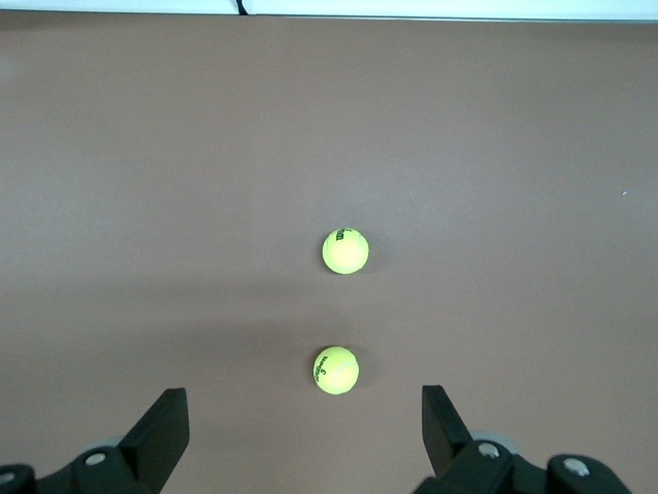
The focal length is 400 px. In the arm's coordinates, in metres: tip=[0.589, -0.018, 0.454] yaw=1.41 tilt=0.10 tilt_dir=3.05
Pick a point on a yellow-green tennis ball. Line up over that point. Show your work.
Yellow-green tennis ball: at (336, 365)
Spot straight below the gripper: (324, 282)
Error right in the image ≈ 0.018 m
Error up in the image ≈ -0.115 m
Image right, in the arm's axes = (cos(yaw), sin(yaw)) = (cos(1.41), sin(1.41)) = (0.160, 0.987)
Image up, in the arm's axes = (-sin(yaw), cos(yaw)) = (-0.987, 0.160)
Move = error right × image right + error up × image up = 0.018 × (0.160, 0.987) + (-0.115) × (-0.987, 0.160) = (0.116, -0.001) m
Goal = tip + move = (0.589, -0.018) + (0.116, -0.001) = (0.705, -0.019) m
Distance to move = √(0.116² + (-0.001)²) = 0.116 m
Lined up before the move (within 0.02 m)? 0.116 ≥ 0.02, so no
